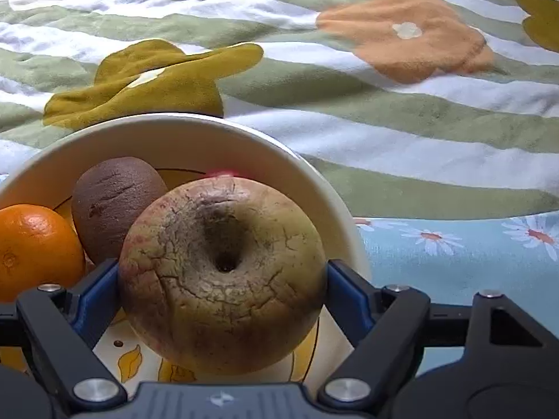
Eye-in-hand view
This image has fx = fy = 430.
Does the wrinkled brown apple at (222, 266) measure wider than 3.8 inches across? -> no
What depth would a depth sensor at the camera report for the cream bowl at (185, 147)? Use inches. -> That's 9.2 inches.
